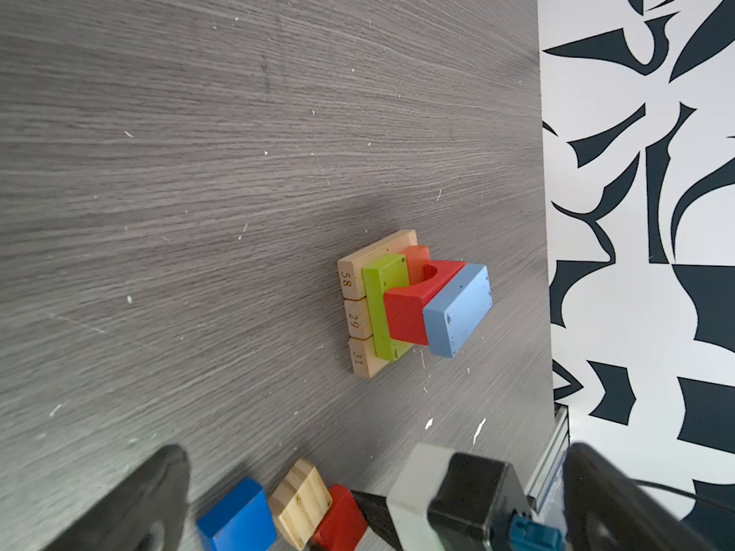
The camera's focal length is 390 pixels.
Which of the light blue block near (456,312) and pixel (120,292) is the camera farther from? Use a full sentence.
When the light blue block near (456,312) and pixel (120,292) are compared by camera distance, the farther is the light blue block near (456,312).
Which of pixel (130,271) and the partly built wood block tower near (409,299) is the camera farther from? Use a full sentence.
When pixel (130,271) and the partly built wood block tower near (409,299) are compared by camera distance, the farther is the partly built wood block tower near (409,299).
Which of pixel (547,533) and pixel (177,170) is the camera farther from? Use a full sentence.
When pixel (547,533) and pixel (177,170) are compared by camera distance, the farther is pixel (177,170).
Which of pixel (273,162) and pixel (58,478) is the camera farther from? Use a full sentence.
When pixel (273,162) and pixel (58,478) are compared by camera distance, the farther is pixel (273,162).
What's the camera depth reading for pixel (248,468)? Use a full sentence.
In this image, the depth of pixel (248,468) is roughly 20.8 cm.
